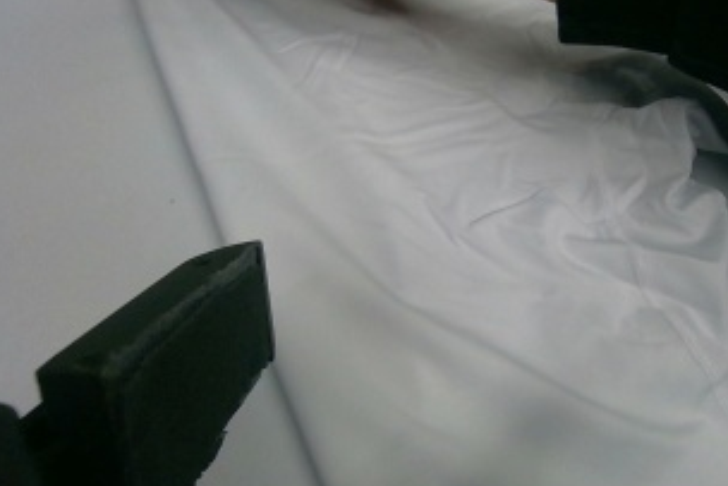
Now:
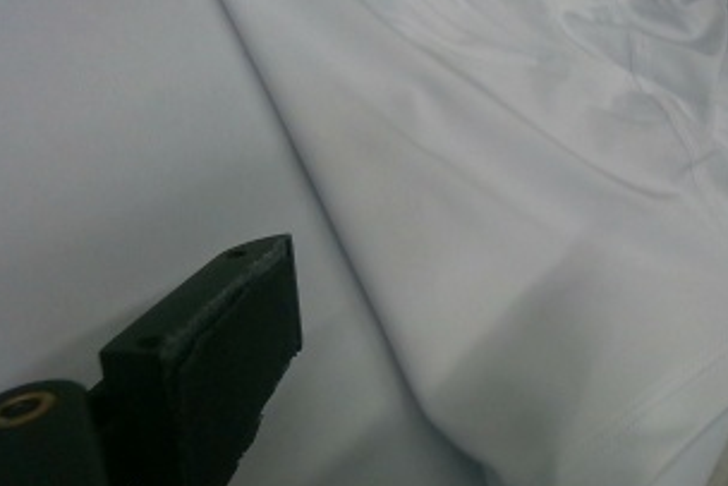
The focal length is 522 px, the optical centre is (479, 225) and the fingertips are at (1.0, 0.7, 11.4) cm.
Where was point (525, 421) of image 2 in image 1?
out of view
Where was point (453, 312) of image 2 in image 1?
out of view
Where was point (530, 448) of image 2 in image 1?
out of view
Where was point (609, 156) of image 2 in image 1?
[624, 393]
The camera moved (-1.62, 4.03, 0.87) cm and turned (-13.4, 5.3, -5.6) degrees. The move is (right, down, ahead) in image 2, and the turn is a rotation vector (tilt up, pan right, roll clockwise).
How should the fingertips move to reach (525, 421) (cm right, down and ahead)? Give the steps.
Match in image 1: out of view, so can't triangulate
Depth by eye: about 12.2 cm
Right of the camera = (x - centre x) * depth / focal length = (525 - 479) * 12.2 / 522 = 1.1 cm
Down from the camera = (y - centre y) * depth / focal length = (421 - 225) * 12.2 / 522 = 4.6 cm
Offset = (right, down, depth) - fingertips = (1.1, 4.6, 12.2) - (1.0, 0.7, 11.4) = (0.1, 3.9, 0.8) cm
Between the fingers? no
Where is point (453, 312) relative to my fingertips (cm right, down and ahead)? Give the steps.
Match in image 1: out of view, so can't triangulate
Depth by eye: about 12.8 cm
Right of the camera = (x - centre x) * depth / focal length = (453 - 479) * 12.8 / 522 = -0.6 cm
Down from the camera = (y - centre y) * depth / focal length = (312 - 225) * 12.8 / 522 = 2.1 cm
Offset = (right, down, depth) - fingertips = (-0.6, 2.1, 12.8) - (1.0, 0.7, 11.4) = (-1.6, 1.4, 1.4) cm
Between the fingers? maybe
